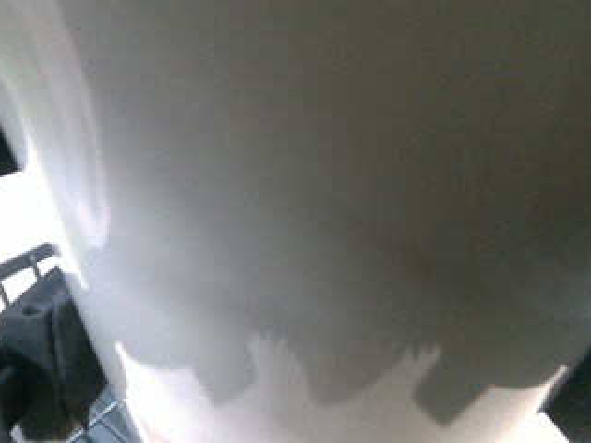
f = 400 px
Prompt: which of the surface at (19, 266) and the surface at (30, 226) does the camera see from farther away
Return JSON.
Response: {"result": "surface at (30, 226)"}

Prompt: Estimate the distance between the camera and the surface at (6, 235). Use centimetres. Return JSON.
Response: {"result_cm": 37.9}

Prompt: How far is the surface at (23, 215) located from the surface at (36, 240), in centimetres? Return JSON.
Response: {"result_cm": 5.9}

Prompt: How much distance lies between the surface at (30, 226) and the surface at (19, 266), point to point, in centimetres? Return JSON.
Response: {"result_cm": 23.5}

Prompt: Quick one: depth of the surface at (23, 215), in centimetres? Return JSON.
Response: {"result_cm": 41.2}

